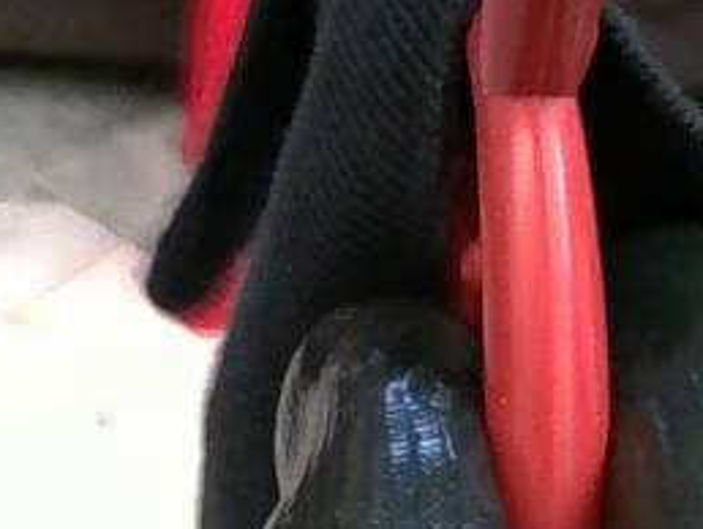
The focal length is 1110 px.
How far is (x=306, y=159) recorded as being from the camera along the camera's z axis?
4.04 inches

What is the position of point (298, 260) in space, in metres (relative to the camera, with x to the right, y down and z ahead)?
(-0.005, 0.000, 0.101)

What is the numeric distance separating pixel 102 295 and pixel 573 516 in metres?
1.12

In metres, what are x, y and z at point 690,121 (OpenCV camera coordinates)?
(0.029, -0.012, 0.093)

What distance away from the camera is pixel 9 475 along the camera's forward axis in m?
0.98

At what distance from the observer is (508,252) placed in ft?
0.24

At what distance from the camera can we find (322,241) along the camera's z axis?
98 millimetres

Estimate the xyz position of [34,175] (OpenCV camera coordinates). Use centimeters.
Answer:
(-35.6, -10.0, 128.1)

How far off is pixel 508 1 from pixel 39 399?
1024mm

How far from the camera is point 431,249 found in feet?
0.29

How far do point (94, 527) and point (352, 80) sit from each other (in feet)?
3.01

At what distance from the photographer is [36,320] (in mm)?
1114

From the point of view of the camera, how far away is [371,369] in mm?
75

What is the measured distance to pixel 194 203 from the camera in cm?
19.1

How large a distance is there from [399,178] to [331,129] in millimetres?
11

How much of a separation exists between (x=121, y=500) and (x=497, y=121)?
0.95 m

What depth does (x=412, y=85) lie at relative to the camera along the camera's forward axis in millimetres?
90
